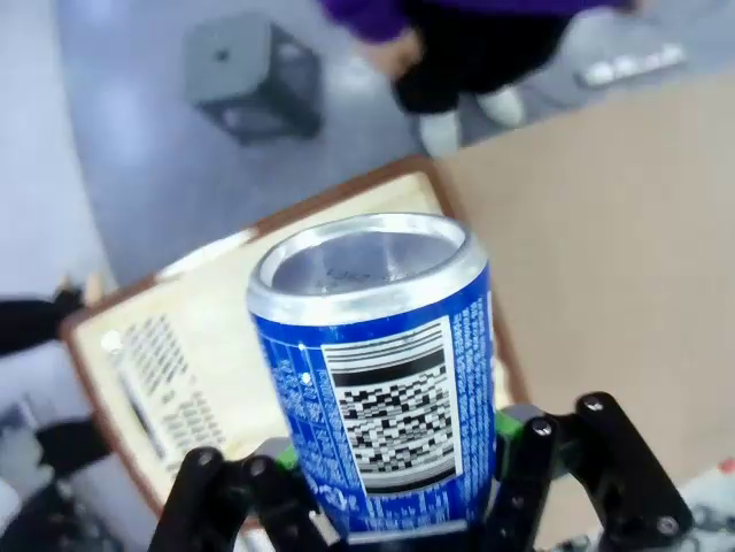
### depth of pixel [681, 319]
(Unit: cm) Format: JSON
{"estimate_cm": 44.8}

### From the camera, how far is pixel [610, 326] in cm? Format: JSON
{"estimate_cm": 46.3}

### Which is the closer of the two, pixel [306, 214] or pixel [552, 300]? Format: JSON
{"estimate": "pixel [306, 214]"}

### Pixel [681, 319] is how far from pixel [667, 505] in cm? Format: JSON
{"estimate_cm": 52.7}

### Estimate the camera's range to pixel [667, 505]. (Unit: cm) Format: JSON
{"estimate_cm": 6.3}

